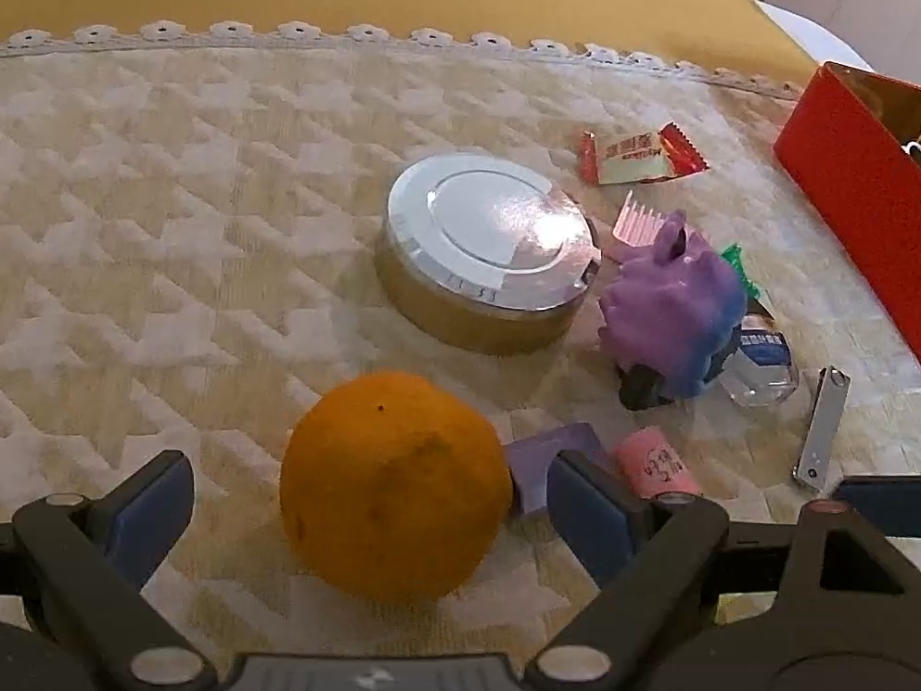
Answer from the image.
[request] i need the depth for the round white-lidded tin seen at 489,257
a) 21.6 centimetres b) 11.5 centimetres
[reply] a
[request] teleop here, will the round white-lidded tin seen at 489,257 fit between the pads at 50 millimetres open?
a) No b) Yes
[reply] a
